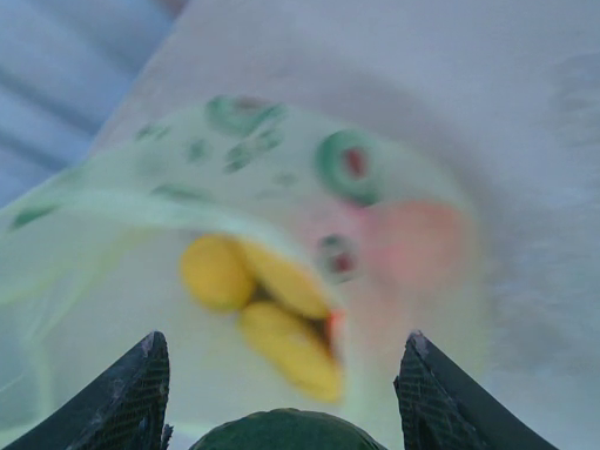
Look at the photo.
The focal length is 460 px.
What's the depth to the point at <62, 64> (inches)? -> 24 inches
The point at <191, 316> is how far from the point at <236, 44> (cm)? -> 32 centimeters
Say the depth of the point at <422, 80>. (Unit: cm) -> 44 centimeters
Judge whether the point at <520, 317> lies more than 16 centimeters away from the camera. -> yes
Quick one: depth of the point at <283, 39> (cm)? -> 52 centimeters
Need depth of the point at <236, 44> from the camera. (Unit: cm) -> 55 centimeters
